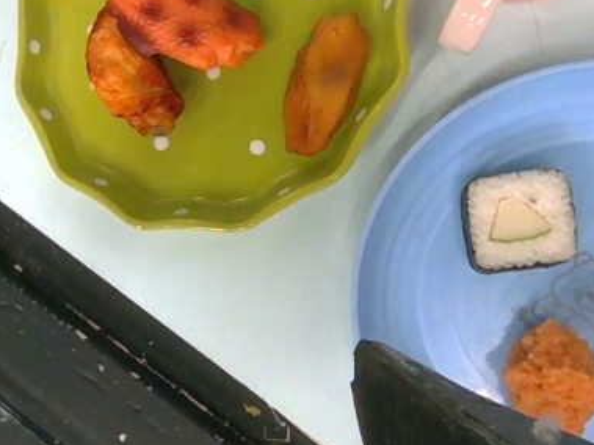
**Question:** Say the depth of the spot at pixel (356, 285). I need it in centimeters. Reply in plain English.
**Answer:** The z-distance from the camera to the spot at pixel (356, 285) is 30.9 cm.

**Question:** Estimate how far the spot at pixel (287, 301) lies from the spot at pixel (452, 72) in the physical scene. I need it in centimeters. Reply in plain English.
**Answer:** The spot at pixel (452, 72) and the spot at pixel (287, 301) are 13.2 cm apart.

**Question:** Range to the spot at pixel (571, 39)? I need it in centimeters. Reply in plain English.
**Answer:** The camera is separated from the spot at pixel (571, 39) by 33.6 cm.

